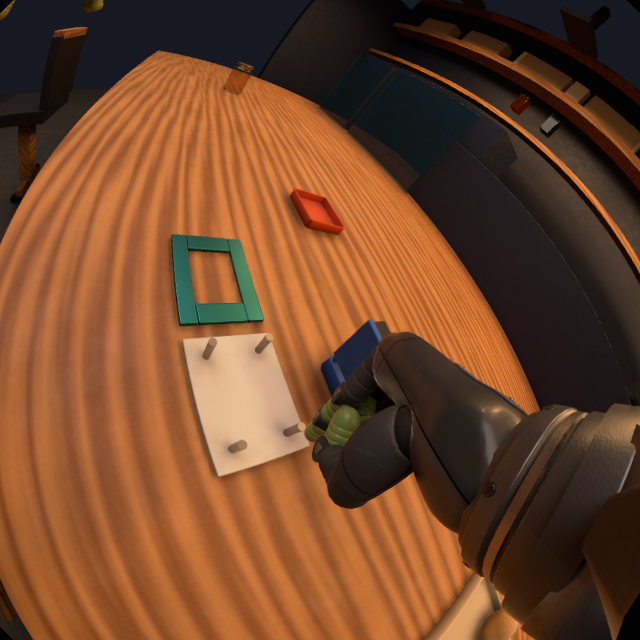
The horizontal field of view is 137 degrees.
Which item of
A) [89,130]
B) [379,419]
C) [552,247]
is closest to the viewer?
[379,419]

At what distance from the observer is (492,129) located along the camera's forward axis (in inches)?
43.43

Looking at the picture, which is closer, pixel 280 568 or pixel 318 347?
pixel 280 568

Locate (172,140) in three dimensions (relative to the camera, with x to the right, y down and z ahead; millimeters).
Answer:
(-372, -452, 494)

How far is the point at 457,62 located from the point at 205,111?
4.052m

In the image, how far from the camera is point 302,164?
81.3 cm

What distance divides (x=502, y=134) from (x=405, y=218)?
3.145 ft

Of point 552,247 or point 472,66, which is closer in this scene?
point 552,247

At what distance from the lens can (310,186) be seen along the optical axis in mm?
732

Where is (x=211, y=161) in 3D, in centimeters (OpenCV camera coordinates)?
(-26.1, -38.2, 52.9)

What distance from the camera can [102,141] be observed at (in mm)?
359

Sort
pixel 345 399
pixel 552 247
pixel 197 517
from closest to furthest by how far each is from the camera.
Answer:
pixel 345 399, pixel 197 517, pixel 552 247

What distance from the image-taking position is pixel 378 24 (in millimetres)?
2438

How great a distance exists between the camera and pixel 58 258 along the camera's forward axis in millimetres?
225

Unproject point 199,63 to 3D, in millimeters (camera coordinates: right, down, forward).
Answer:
(-954, -2031, 1255)

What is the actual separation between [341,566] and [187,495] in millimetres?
205

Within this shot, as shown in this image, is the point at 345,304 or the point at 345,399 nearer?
the point at 345,399

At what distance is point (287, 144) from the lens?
34.18 inches

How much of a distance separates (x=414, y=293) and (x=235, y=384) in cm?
57.8

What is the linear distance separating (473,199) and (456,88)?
2.137 meters

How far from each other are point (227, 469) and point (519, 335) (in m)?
1.449

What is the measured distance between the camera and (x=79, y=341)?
20.9 centimetres

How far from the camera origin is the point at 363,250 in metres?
0.678
